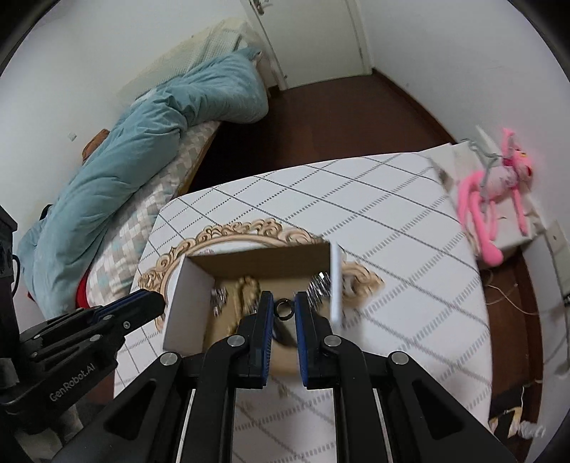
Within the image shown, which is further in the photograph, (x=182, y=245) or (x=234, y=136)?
(x=234, y=136)

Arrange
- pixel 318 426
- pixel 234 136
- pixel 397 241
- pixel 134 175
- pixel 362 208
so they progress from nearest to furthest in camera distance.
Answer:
1. pixel 318 426
2. pixel 397 241
3. pixel 362 208
4. pixel 134 175
5. pixel 234 136

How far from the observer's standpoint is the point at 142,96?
1.499m

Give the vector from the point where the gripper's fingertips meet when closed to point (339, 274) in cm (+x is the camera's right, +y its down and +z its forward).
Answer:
(4.6, -0.9, 5.1)

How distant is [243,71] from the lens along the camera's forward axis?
0.995m

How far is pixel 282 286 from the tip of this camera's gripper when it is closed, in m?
0.136

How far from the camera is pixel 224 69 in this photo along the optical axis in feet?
3.126

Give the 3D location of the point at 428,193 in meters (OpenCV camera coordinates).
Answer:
(0.210, -0.071, 0.264)

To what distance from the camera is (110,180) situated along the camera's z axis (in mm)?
392

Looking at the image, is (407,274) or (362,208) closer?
(407,274)

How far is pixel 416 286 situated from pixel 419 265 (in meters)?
0.027

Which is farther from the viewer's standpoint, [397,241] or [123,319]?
[397,241]

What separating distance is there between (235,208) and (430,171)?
33.4 centimetres

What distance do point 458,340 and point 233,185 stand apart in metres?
0.429

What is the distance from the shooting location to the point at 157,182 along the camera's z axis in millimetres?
520

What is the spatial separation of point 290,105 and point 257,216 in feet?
5.220

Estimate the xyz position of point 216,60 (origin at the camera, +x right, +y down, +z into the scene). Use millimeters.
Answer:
(-464, -1265, 1081)

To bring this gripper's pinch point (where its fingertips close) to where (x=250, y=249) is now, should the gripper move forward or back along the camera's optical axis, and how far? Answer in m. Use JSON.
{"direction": "forward", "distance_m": 0.093}

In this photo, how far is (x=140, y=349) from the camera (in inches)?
10.91

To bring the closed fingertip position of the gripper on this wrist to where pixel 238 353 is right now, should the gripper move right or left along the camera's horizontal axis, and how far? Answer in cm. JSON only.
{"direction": "left", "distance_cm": 1.7}

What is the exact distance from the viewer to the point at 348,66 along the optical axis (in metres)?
1.513

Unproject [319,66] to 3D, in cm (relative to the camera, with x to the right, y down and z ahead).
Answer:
(33.8, -164.5, 155.1)

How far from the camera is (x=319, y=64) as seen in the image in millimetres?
1531

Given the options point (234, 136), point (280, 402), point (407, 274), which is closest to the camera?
point (280, 402)

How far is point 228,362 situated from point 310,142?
1.269 metres

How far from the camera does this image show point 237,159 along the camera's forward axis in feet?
4.258

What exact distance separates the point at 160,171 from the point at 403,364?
0.682 m
